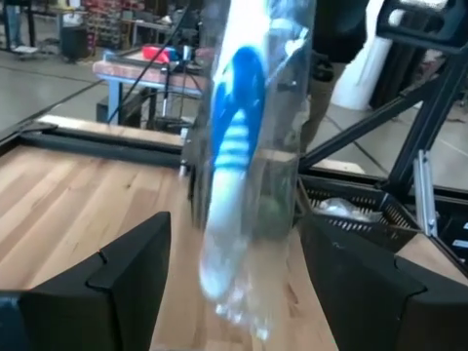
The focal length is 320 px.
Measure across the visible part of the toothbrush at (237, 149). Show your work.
Real size ≈ 1.3 cm
Opposite edges: (212, 147), (255, 151)
Apparent size = √((255 - 212)² + (151 - 147)²) = 43 px
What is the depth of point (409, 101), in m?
0.529
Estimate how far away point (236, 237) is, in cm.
10.8
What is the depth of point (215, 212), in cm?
10.3
